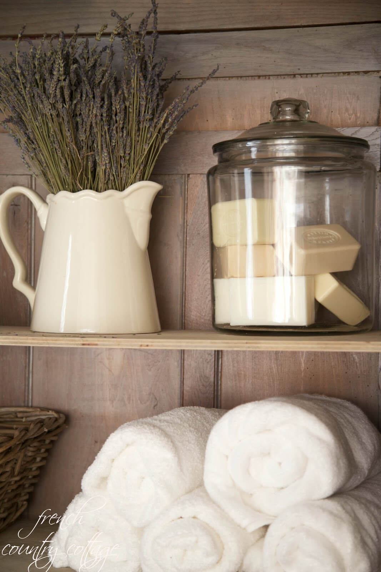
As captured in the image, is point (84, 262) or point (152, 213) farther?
point (152, 213)

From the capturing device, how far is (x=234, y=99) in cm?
100

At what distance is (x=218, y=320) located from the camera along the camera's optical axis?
854 millimetres

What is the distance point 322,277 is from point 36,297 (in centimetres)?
43

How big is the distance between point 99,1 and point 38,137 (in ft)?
1.17

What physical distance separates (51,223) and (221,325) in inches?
11.9

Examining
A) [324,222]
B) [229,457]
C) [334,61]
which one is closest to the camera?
[229,457]

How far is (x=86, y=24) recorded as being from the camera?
1029 mm

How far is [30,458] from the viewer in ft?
2.99

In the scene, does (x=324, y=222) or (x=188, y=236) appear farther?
(x=188, y=236)

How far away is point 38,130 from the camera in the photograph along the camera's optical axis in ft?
2.78

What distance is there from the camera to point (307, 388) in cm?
95

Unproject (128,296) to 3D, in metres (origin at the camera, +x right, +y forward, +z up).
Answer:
(-0.09, 0.82, -0.02)

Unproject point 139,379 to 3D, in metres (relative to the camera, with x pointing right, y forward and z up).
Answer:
(-0.09, 0.99, -0.17)

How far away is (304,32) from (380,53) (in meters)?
0.14

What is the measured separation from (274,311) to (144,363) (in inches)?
12.7

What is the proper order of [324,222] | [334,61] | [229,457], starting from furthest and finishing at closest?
1. [334,61]
2. [324,222]
3. [229,457]

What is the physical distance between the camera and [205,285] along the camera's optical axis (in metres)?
0.99

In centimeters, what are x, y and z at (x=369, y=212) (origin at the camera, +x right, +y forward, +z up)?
(28, 86, 11)

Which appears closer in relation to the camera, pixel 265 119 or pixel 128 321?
pixel 128 321

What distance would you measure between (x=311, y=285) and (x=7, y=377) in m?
0.59

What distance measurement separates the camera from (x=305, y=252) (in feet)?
2.50

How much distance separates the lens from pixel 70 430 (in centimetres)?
100
